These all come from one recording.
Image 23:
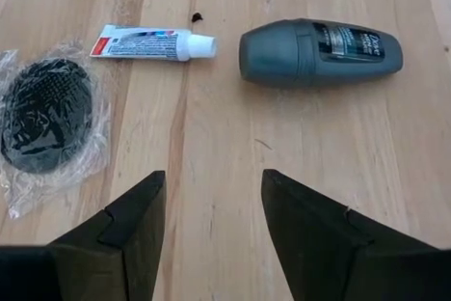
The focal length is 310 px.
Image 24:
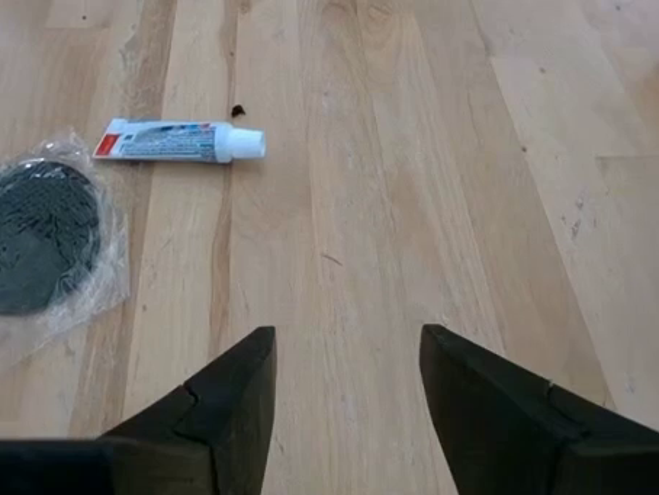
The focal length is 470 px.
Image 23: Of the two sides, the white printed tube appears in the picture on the left.
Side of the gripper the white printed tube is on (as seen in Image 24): left
